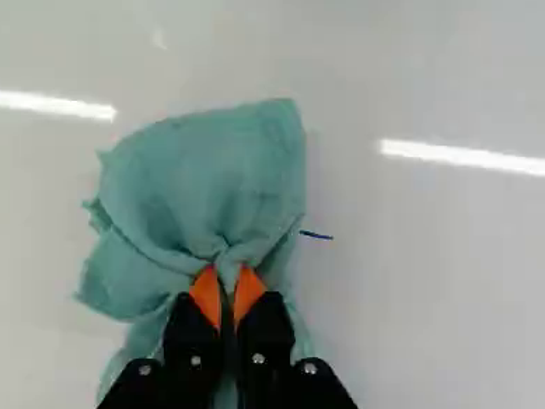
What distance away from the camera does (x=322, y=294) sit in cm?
21.3

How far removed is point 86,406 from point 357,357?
0.168 meters

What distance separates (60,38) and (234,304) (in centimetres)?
23.0

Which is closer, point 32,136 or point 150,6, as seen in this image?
point 32,136

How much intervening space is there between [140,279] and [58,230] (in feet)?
0.272

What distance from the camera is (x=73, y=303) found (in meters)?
0.193

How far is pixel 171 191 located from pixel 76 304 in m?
0.103

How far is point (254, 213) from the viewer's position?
174mm

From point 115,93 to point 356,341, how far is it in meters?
0.228

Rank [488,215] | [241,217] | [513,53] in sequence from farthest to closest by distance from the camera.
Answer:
[513,53]
[488,215]
[241,217]

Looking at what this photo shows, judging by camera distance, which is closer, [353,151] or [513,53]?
[353,151]

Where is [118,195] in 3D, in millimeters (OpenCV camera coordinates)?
(-80, -5, 165)

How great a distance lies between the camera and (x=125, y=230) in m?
0.162

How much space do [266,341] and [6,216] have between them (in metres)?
0.194

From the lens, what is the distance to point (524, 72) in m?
0.261

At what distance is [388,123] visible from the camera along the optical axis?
0.798 feet

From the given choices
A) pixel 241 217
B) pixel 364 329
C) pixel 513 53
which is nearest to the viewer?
pixel 241 217

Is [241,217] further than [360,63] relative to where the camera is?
No

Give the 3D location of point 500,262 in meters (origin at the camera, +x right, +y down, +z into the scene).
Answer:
(0.142, 0.037, 0.230)

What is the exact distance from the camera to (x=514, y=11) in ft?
0.887

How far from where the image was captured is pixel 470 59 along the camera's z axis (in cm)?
25.9

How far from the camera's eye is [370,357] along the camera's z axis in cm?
20.8

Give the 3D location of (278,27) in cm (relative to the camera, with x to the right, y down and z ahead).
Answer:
(0.3, -12.6, 25.0)
